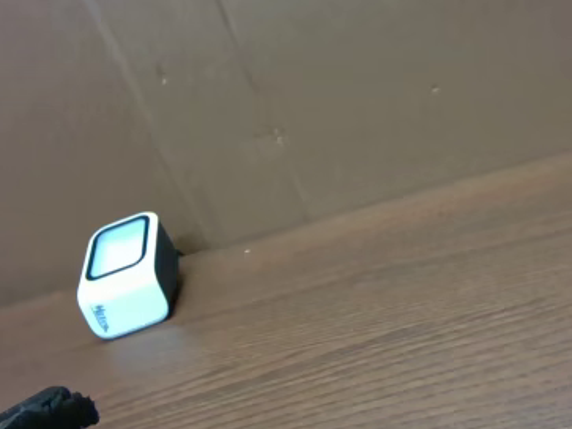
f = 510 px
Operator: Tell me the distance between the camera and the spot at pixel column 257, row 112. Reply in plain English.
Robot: I'd estimate 61.9cm.
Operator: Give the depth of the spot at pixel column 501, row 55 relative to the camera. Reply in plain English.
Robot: The depth is 53.3cm.
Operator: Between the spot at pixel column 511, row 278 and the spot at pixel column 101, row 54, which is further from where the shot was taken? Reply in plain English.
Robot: The spot at pixel column 101, row 54, it's more distant.
